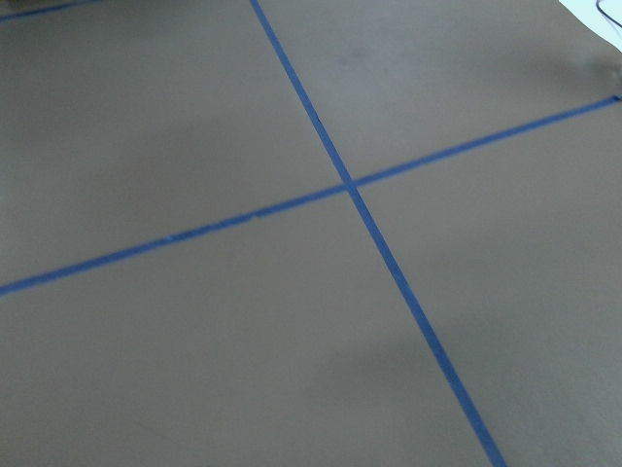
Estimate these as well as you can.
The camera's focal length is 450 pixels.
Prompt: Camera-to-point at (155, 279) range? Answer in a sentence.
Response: From the lens, the point at (155, 279) is about 41.3 centimeters away.

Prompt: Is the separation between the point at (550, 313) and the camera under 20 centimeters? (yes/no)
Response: No

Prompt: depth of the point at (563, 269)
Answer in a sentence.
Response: The estimated depth of the point at (563, 269) from the camera is 41.6 centimeters.

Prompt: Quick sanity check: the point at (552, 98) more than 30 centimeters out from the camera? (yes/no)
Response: Yes

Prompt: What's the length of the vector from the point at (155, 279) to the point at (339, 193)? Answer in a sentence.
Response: The direct distance between the point at (155, 279) and the point at (339, 193) works out to 19.9 centimeters.

